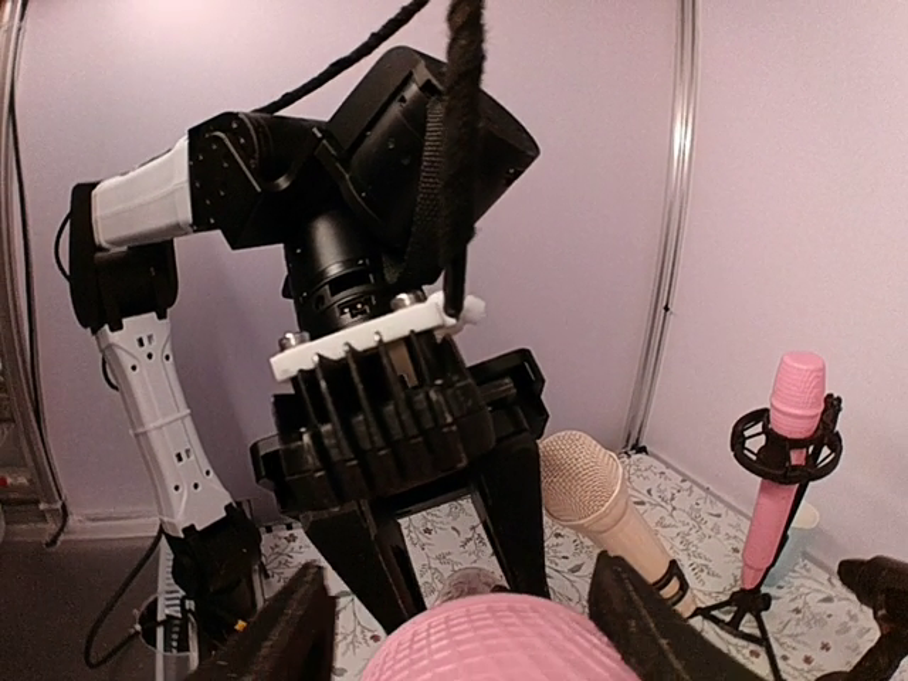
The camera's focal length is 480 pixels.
**Question:** Of two statements, 'the pink plastic microphone at (799,390) is left of the centre' and 'the pink plastic microphone at (799,390) is right of the centre', which is false, the first or the second?
**Answer:** The first

**Question:** If the cream-coloured handheld microphone at (585,483) shifted slightly left in the frame, would the horizontal distance between the cream-coloured handheld microphone at (585,483) and the pink plastic microphone at (799,390) shrink?
**Answer:** No

